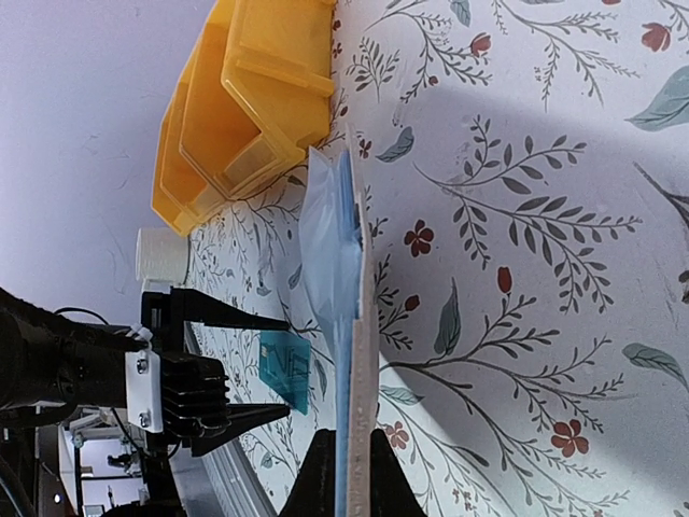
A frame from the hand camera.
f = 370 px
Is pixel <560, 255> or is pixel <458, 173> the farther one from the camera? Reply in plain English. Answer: It would be pixel <458, 173>.
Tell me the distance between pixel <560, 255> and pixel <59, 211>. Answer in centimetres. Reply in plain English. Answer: roughly 76.5 centimeters
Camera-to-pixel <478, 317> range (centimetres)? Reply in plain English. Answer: Estimated at 13.5 centimeters.
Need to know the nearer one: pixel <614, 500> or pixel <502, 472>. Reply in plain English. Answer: Pixel <614, 500>, it seems.
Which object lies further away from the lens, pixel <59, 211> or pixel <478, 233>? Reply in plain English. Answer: The farther one is pixel <59, 211>.
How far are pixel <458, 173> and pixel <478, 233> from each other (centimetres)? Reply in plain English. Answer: Approximately 2.7 centimeters.
